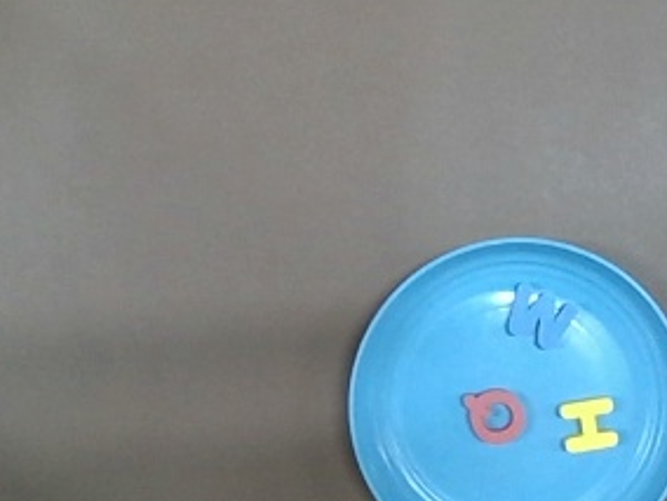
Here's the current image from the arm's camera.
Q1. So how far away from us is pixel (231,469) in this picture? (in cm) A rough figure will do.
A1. 57

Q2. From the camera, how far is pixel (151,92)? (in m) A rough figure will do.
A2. 0.57

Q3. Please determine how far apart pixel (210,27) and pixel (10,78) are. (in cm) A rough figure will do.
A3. 13

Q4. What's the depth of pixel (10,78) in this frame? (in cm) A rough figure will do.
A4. 59

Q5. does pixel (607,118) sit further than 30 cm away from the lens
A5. yes

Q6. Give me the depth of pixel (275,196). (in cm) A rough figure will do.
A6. 56

